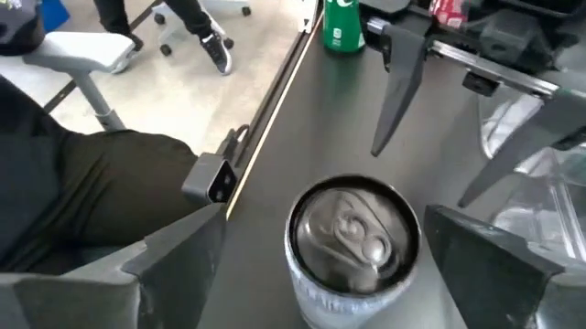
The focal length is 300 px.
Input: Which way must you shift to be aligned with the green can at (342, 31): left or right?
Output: Right, I think.
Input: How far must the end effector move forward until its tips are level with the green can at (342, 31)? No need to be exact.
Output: Around 0.37 m to go.
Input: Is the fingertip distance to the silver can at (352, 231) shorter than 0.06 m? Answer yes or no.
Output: yes
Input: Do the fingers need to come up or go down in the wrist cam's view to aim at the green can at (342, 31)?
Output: Go up.
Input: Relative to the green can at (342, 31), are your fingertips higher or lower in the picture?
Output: In the picture, the fingertips appear lower than the green can at (342, 31).
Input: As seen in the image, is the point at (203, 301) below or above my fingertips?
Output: In the image, the point at (203, 301) is below the fingertips.
